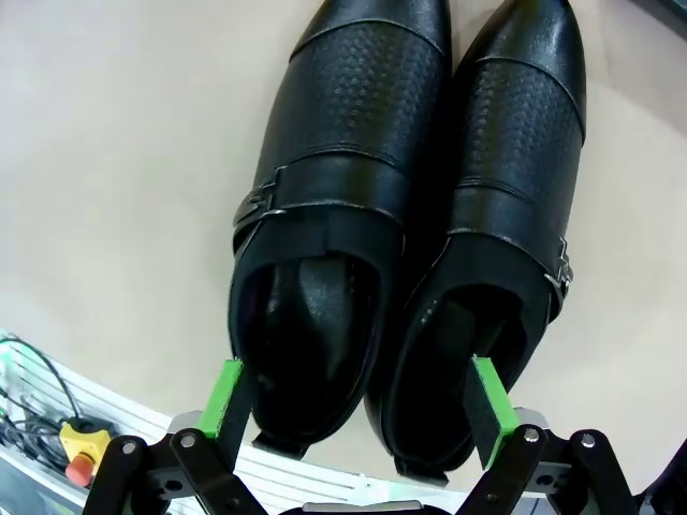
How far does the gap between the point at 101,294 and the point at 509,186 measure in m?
0.288

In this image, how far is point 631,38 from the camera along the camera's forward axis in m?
0.180

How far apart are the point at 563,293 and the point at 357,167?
0.342 ft

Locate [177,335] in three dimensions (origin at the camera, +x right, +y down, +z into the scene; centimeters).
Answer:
(-12.3, 5.2, 26.7)

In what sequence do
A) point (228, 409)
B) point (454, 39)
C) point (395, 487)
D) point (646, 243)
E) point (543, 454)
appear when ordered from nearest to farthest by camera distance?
point (543, 454), point (228, 409), point (454, 39), point (646, 243), point (395, 487)

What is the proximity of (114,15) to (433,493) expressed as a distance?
60.4cm

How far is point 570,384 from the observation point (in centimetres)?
25.4

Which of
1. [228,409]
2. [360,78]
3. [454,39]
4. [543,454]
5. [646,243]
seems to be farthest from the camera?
[646,243]

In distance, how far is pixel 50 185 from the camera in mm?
242

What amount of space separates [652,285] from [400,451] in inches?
8.83

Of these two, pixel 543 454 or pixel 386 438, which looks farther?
pixel 386 438

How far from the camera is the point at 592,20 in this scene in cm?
18.1

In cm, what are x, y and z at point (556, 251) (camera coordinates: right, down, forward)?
(8.8, -0.6, 14.6)

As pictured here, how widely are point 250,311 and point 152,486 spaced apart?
0.090 m

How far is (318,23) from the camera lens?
0.564 ft

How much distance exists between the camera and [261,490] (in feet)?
1.605

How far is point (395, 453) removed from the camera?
16.5cm

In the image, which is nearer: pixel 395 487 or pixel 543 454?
pixel 543 454

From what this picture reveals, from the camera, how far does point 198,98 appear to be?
219mm

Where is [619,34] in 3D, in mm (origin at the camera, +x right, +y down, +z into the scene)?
(184, -154, 181)

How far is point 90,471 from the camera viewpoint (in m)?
0.412

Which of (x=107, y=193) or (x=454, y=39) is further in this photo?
(x=107, y=193)

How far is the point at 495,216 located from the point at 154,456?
0.453 ft
